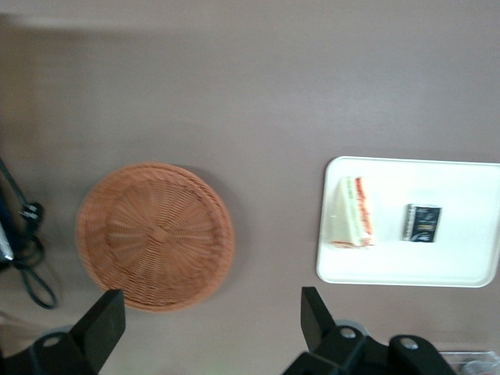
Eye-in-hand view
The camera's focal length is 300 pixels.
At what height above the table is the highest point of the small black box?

It reaches 28 mm.

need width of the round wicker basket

Around 289 mm, I'd say.

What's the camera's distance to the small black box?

Approximately 594 mm.

